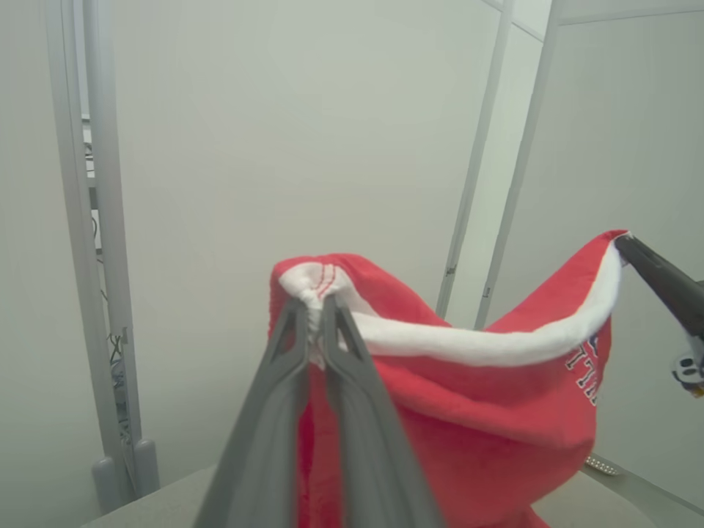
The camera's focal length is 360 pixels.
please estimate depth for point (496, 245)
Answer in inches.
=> 46.3in
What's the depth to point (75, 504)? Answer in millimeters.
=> 625mm
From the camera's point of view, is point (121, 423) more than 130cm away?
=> no
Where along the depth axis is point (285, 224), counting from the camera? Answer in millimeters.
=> 724mm
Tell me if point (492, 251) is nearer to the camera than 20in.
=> no
